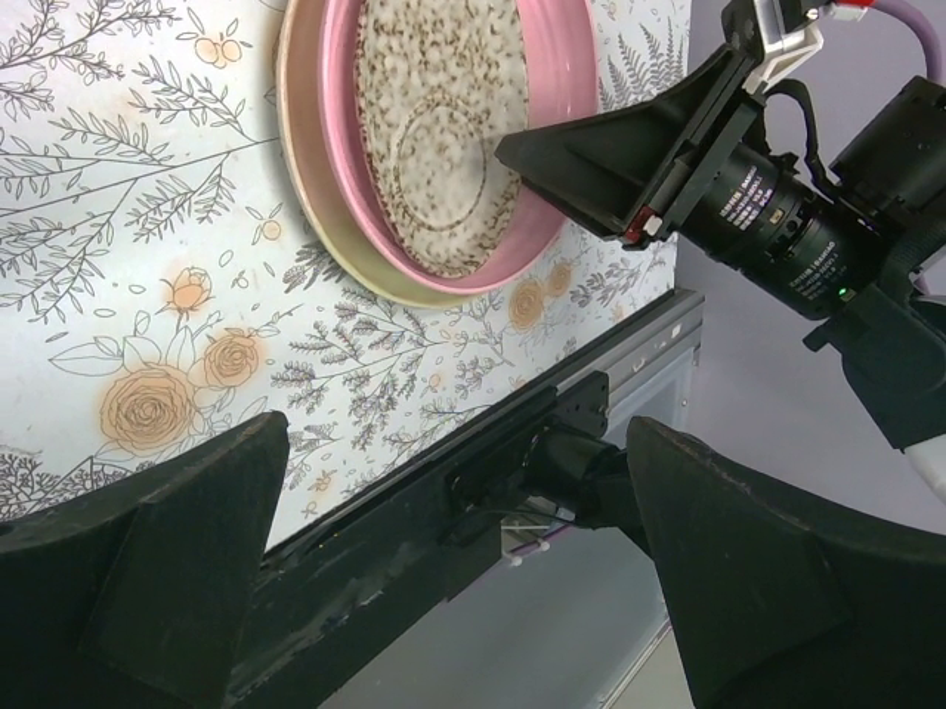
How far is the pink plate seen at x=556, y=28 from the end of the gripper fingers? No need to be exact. Looks like 28 cm.
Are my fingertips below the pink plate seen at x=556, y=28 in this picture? Yes.
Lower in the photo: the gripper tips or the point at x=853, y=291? In the photo, the gripper tips appear lower than the point at x=853, y=291.
